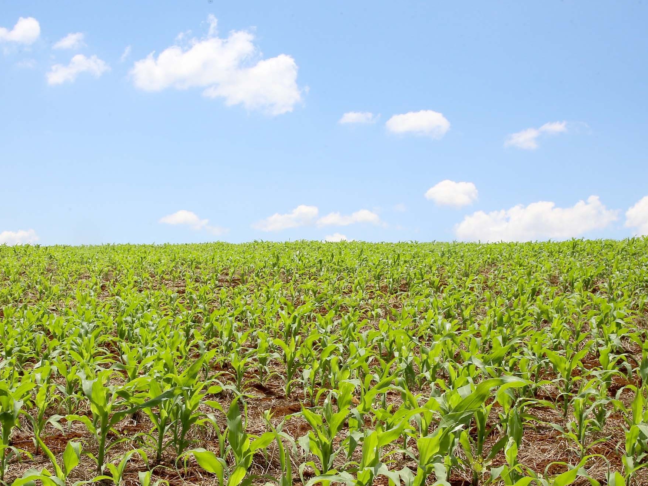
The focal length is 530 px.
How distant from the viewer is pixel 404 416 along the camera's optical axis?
111 inches

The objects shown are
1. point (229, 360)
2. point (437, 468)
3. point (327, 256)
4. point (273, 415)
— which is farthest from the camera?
point (327, 256)

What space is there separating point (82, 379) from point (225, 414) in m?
1.00

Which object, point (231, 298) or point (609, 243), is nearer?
point (231, 298)

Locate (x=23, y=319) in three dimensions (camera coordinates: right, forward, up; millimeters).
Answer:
(-3499, 5991, -888)

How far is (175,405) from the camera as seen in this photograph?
118 inches

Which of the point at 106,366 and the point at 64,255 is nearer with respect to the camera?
the point at 106,366

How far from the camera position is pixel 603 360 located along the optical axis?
4.04 m

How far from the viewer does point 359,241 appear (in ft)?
53.5

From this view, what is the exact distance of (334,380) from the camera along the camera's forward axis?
3.88 metres

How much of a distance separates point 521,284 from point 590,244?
17.6ft

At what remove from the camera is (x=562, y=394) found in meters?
3.89

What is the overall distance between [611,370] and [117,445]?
3.34m

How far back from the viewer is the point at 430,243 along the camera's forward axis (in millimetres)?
15697

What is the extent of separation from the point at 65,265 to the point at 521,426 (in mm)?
10620

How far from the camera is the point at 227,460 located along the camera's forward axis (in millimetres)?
3056

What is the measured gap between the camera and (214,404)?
310 cm

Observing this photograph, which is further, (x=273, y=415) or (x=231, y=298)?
(x=231, y=298)

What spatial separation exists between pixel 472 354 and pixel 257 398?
173 centimetres

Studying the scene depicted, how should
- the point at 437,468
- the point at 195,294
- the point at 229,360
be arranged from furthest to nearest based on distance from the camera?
1. the point at 195,294
2. the point at 229,360
3. the point at 437,468

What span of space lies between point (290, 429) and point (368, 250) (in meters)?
9.28

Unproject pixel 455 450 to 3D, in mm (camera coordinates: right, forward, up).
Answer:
(765, 3159, -1217)

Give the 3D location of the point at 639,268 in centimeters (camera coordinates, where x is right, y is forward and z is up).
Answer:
(502, 880, -40)
